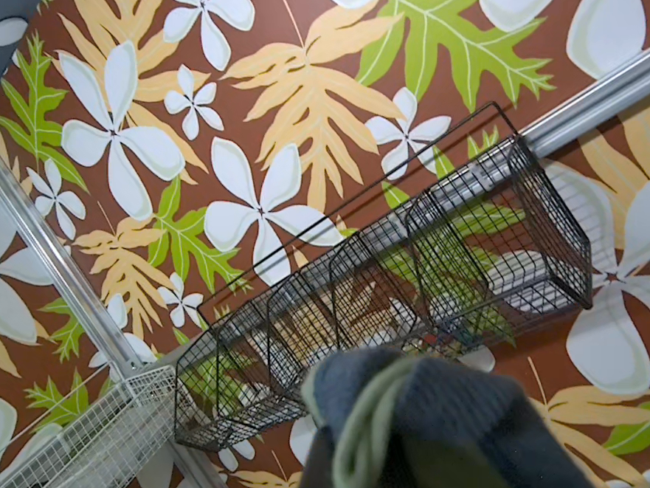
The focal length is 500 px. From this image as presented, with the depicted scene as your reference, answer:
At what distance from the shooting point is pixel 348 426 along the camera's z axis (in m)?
0.087

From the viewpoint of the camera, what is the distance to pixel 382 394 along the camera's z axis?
3.44 inches

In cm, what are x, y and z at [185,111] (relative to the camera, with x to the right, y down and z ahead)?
(-19.5, -17.6, 69.4)

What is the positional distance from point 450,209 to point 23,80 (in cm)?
73.8

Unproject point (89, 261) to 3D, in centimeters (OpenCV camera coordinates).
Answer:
(-43.4, 2.5, 95.7)

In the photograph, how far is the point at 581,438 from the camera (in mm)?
629

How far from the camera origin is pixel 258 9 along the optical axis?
0.576 metres

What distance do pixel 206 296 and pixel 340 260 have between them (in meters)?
0.288

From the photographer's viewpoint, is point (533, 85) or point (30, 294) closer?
point (533, 85)

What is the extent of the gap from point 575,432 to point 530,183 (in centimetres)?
30.8

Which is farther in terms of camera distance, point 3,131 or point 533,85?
point 3,131

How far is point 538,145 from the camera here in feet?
1.567

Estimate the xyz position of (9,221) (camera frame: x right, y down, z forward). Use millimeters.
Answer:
(-589, -44, 964)

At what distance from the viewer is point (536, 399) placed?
63.6 centimetres

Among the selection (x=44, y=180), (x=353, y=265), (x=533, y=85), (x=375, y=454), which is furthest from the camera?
(x=44, y=180)

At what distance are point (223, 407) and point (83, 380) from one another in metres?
0.267

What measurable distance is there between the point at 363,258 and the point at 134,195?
41.6 cm

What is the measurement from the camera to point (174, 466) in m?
1.023

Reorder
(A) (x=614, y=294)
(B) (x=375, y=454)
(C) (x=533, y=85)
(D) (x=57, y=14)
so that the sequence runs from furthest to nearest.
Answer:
(D) (x=57, y=14)
(A) (x=614, y=294)
(C) (x=533, y=85)
(B) (x=375, y=454)

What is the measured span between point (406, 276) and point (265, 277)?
0.226 meters

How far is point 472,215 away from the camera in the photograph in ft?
1.863

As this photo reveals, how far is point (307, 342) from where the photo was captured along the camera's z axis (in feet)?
2.529

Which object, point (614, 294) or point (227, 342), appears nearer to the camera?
point (614, 294)
